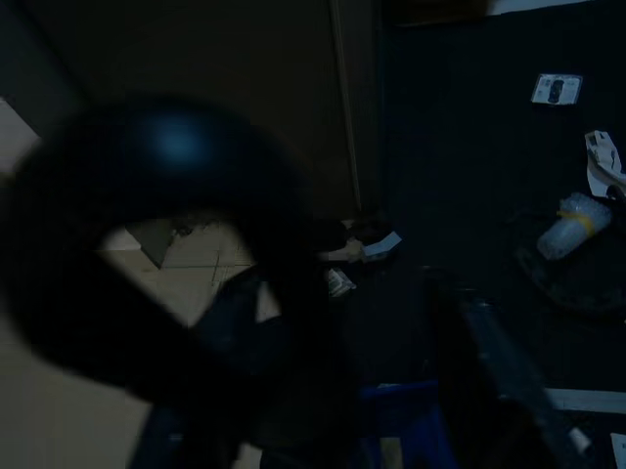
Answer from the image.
pixel x=596, y=189 or pixel x=295, y=14 farther away	pixel x=596, y=189
pixel x=548, y=280 distance from pixel x=43, y=34 (mm)	1002
pixel x=526, y=254 distance from lens (mm)	798
depth order pixel x=581, y=152 vs pixel x=550, y=350 - farther	pixel x=581, y=152
which nearer pixel x=548, y=280 vs pixel x=43, y=34	pixel x=43, y=34
range pixel x=295, y=14 to pixel x=550, y=350 (mm)	701
spatial distance pixel x=596, y=189 to pixel x=581, y=152 (mm)	130
